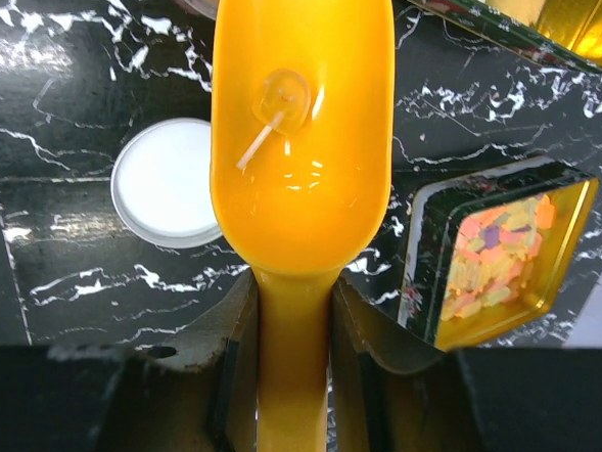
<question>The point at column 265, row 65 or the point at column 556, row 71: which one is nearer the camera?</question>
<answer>the point at column 265, row 65</answer>
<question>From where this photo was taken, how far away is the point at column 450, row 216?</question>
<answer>312 mm</answer>
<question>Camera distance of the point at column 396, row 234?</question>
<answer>362 mm</answer>
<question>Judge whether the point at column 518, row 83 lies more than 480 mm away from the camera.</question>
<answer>nope</answer>
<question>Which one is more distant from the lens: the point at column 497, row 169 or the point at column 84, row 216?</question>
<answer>the point at column 497, row 169</answer>
